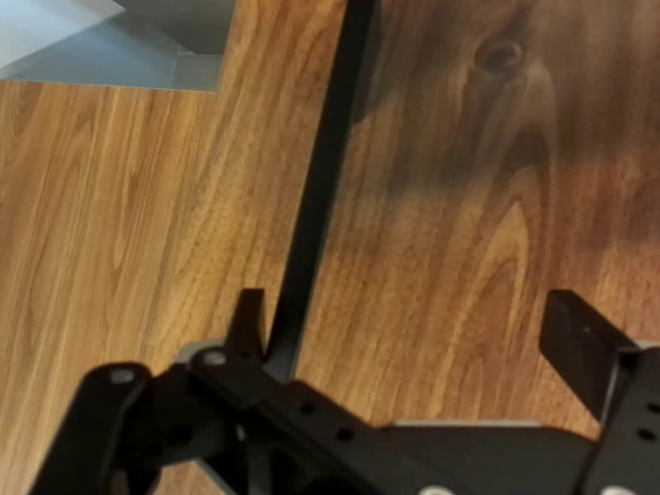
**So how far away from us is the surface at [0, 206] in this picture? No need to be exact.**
~0.66 metres

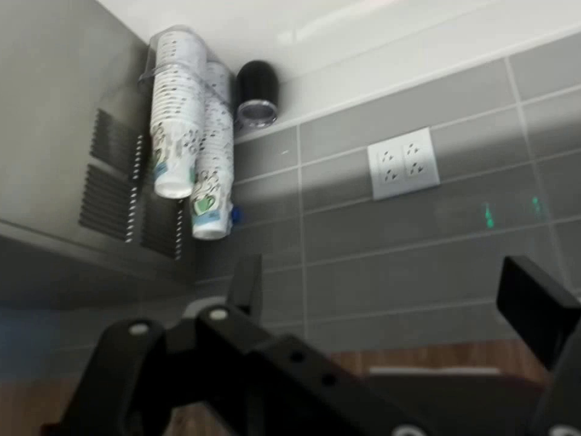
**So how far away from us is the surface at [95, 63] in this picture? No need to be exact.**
~0.73 metres

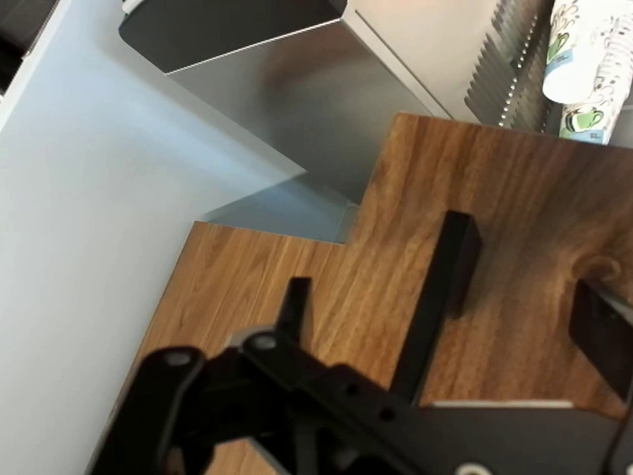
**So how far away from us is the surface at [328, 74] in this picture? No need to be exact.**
~0.54 metres

